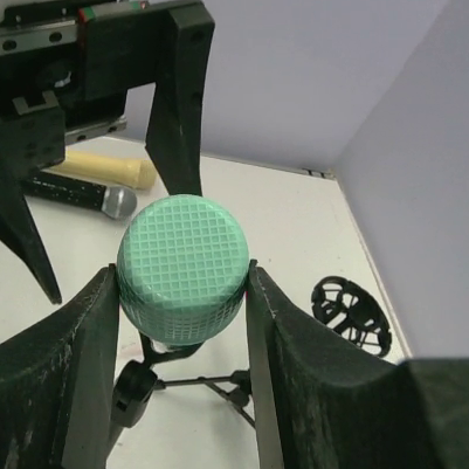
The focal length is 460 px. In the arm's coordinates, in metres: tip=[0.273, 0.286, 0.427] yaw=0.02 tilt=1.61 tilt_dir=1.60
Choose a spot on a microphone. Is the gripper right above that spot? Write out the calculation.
Microphone: at (181, 266)
Spot straight below the gripper: (185, 279)
Error right in the image ≈ -0.007 m
Error up in the image ≈ -0.010 m, after correcting for the viewing angle (in raw pixels, the point is above the landing spot)
Image right, in the arm's axes = (cos(yaw), sin(yaw)) = (cos(0.02), sin(0.02)) = (1.000, 0.020)
Image up, in the arm's axes = (-sin(yaw), cos(yaw)) = (-0.020, 1.000)
Move = error right × image right + error up × image up = -0.007 × (1.000, 0.020) + (-0.010) × (-0.020, 1.000) = (-0.007, -0.010) m
Target = tip + move = (0.273, 0.286) + (-0.007, -0.010) = (0.266, 0.276) m
Length of the move = √((-0.007)² + (-0.010)²) = 0.012 m
Lined up (within 0.02 m)? 0.012 < 0.02, so yes
